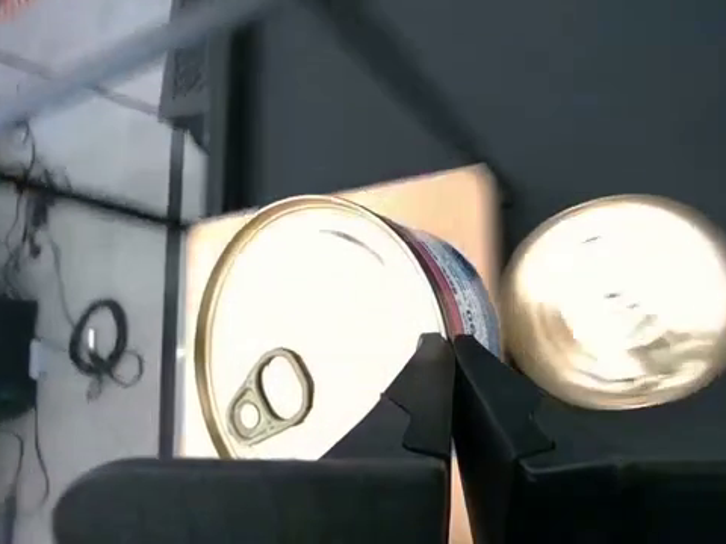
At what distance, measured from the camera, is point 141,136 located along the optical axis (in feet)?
6.186

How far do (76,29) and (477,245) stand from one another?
2.554 metres

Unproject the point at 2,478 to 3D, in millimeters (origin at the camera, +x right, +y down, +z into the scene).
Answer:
(-1418, 817, 2051)

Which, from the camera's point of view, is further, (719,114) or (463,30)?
(463,30)

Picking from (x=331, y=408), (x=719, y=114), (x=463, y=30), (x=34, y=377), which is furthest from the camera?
(x=34, y=377)

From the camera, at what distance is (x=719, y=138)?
0.696 feet

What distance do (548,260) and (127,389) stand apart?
1.803 m

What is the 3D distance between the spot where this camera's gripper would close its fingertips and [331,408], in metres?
0.033

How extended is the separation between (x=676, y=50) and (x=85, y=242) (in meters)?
2.120

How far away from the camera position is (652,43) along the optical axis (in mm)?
232

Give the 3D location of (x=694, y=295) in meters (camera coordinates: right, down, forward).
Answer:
(0.129, 0.009, 0.178)

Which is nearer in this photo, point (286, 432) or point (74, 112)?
point (286, 432)

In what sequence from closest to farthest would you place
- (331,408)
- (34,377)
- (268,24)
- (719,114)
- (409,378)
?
(409,378) < (331,408) < (719,114) < (268,24) < (34,377)

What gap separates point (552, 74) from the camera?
25.8cm

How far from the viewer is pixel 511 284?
8.48 inches

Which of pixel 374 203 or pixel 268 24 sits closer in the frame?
pixel 374 203

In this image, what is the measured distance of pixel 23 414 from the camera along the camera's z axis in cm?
201.1

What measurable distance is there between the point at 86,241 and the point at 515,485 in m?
2.190

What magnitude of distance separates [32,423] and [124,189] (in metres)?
0.979

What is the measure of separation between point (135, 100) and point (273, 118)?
1844mm

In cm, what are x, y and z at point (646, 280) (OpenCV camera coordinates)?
(11.5, 0.3, 18.9)

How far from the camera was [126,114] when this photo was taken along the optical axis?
195.3 cm

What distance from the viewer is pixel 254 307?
13.5cm

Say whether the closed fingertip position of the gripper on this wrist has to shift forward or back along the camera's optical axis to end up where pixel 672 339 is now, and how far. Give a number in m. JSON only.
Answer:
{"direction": "forward", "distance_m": 0.071}

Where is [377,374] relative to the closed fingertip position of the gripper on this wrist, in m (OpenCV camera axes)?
(-0.017, 0.004, 0.007)

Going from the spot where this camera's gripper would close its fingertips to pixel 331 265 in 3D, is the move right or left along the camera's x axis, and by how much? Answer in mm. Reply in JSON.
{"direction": "left", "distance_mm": 28}

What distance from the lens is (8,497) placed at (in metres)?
2.010
